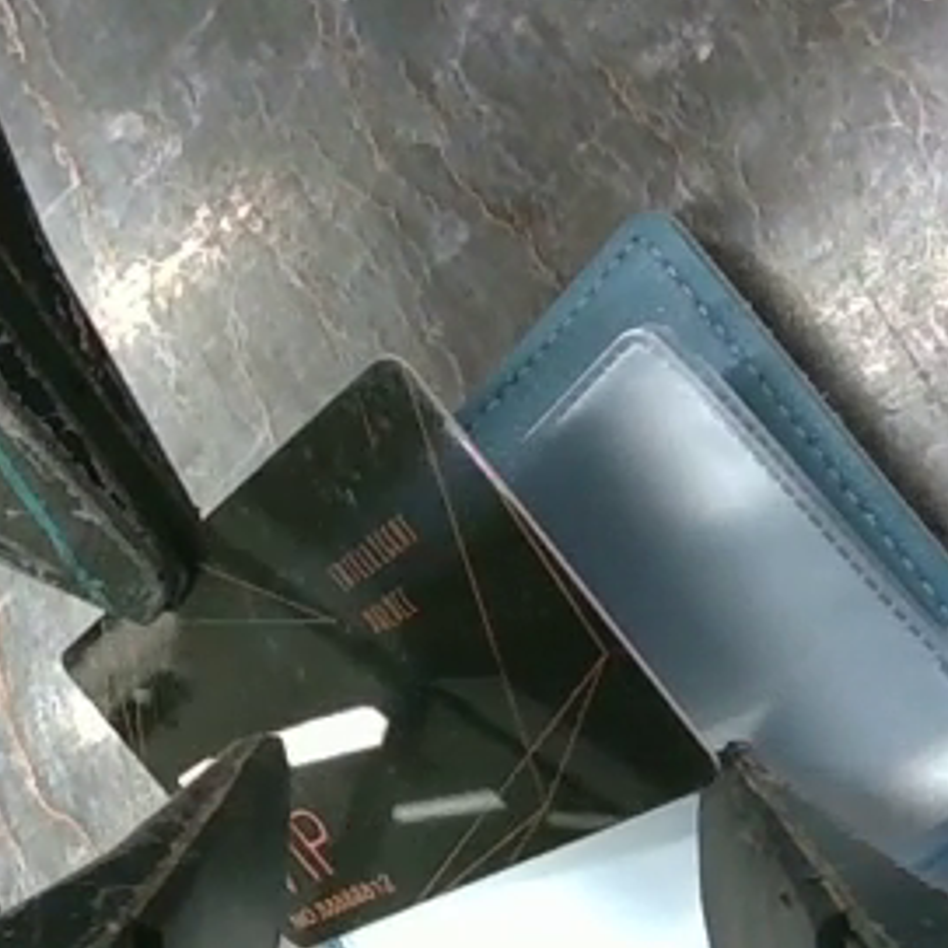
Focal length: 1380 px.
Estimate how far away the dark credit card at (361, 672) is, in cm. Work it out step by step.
Real size ≈ 5.2 cm
Endpoints: (227, 504), (513, 862)
Size in pixels = √((513 − 227)² + (862 − 504)²) = 458 px
Depth = focal length × real size / size in pixels = 1380 × 5.2 / 458 = 15.7 cm
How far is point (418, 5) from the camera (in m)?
0.187
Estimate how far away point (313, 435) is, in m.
0.146
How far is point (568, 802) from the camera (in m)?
0.148
